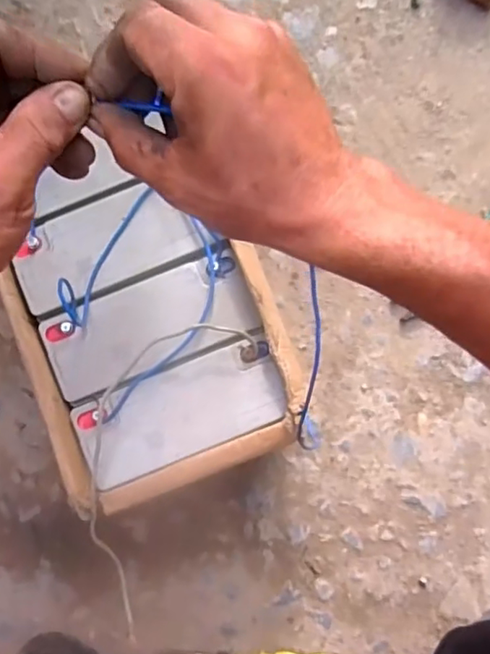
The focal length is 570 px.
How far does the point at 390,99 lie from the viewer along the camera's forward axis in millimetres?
711

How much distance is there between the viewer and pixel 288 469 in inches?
24.73

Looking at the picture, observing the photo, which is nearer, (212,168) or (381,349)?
(212,168)

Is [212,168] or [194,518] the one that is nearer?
[212,168]

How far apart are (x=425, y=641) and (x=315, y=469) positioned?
0.221 meters

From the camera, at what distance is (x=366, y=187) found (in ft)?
0.896

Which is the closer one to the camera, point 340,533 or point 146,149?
point 146,149

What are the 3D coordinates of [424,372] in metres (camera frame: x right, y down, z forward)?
(0.201, 0.053, 0.644)

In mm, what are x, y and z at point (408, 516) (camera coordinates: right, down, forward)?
(182, 210, 616)

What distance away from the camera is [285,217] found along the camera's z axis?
268 mm

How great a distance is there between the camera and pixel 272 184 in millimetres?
262

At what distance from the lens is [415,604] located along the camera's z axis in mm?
595

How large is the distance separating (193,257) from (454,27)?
18.21 inches

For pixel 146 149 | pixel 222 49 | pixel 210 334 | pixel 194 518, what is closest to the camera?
pixel 222 49

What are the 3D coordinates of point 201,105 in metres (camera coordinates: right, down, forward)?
(-0.017, -0.087, 0.247)

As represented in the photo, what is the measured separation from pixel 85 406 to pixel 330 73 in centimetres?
49.1

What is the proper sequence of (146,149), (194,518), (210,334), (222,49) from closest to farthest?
(222,49), (146,149), (210,334), (194,518)

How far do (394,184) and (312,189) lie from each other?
0.136 ft

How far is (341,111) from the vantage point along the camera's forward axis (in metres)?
0.709

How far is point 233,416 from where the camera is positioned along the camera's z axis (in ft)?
1.517

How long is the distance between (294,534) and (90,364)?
30.4 cm

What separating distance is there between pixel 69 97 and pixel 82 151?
0.107 feet

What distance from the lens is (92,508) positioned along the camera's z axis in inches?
17.55
